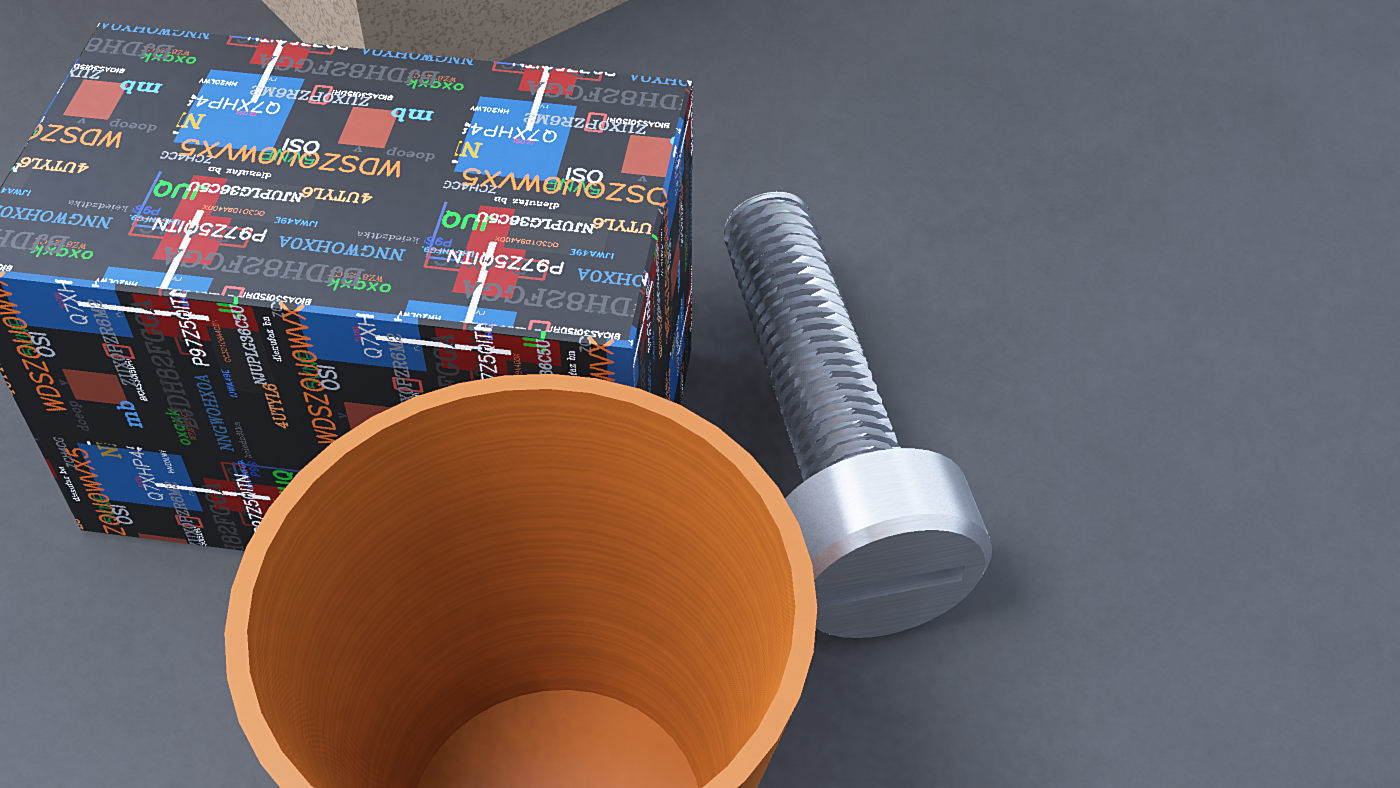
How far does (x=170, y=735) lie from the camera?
29.4cm

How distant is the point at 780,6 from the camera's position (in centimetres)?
42.9

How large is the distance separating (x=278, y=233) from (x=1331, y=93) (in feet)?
0.894

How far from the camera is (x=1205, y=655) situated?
30.5cm

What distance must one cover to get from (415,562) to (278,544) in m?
0.034

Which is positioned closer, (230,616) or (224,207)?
(230,616)

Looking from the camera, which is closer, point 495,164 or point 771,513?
point 771,513

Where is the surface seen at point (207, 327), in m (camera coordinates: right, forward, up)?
(-0.081, 0.265, 0.011)

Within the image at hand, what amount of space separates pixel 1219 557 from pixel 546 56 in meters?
0.208

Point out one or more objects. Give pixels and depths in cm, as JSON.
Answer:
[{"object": "bolt", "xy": [868, 500], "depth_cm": 28.2}]

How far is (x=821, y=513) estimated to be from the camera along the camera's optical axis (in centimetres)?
28.5

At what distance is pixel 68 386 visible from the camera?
0.284 meters

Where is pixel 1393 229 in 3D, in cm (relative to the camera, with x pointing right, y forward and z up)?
(16.1, 37.8, 3.8)

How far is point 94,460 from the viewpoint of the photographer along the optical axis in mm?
301

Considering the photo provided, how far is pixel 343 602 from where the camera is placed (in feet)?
0.823

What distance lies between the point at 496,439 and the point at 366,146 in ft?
0.208

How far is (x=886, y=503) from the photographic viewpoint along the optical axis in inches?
11.06

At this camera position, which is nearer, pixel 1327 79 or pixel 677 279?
pixel 677 279
